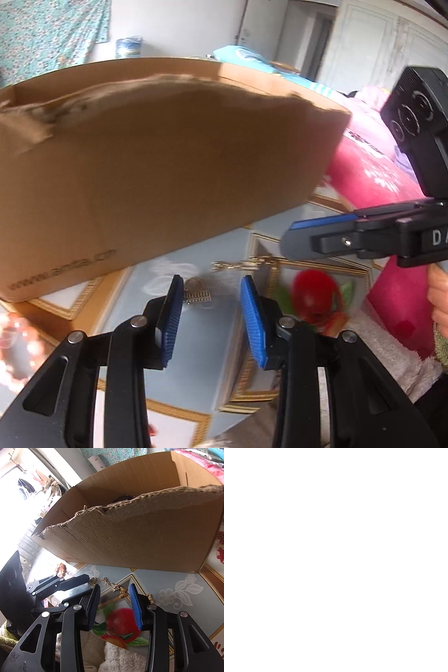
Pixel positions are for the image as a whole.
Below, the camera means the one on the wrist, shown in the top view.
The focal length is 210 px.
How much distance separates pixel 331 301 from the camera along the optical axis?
0.469 ft

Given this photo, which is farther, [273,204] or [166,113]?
[273,204]

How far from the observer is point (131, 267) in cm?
12.8

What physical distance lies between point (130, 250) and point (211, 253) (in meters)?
0.059

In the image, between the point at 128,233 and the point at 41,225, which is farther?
the point at 128,233

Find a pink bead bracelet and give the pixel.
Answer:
[11, 342]

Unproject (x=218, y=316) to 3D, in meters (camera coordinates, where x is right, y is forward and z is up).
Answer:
(-0.002, 0.120, -0.056)

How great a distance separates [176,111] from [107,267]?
99 mm

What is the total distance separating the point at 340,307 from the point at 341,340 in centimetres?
8.8

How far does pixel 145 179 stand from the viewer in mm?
90

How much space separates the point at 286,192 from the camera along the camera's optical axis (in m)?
0.178

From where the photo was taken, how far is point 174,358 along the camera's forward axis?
96mm

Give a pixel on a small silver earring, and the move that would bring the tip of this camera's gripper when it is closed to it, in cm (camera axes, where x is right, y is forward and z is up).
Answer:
(198, 293), offset (-0.7, -0.1, -0.4)

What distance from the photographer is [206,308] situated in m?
0.122

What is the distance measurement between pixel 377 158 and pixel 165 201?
1.708ft

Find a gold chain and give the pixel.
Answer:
(244, 265)

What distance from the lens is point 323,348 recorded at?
6.8cm

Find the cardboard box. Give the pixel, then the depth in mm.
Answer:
(141, 179), 88 mm

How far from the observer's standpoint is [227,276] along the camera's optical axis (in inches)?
5.57

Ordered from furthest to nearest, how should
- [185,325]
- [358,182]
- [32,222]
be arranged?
[358,182]
[185,325]
[32,222]

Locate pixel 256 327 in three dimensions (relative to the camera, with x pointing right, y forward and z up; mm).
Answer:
(14, 81, -44)
